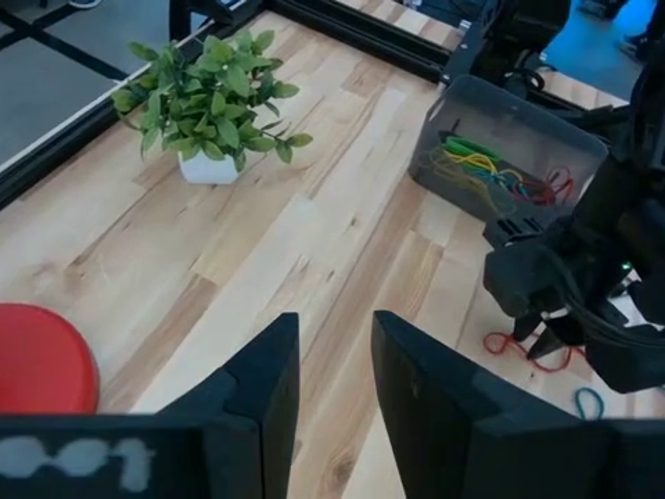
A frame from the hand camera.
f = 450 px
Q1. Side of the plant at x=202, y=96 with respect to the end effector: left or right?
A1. I'd say left.

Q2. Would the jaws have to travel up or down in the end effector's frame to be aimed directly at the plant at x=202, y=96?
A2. Move the gripper up.

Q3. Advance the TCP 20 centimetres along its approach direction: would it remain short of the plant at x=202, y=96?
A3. yes

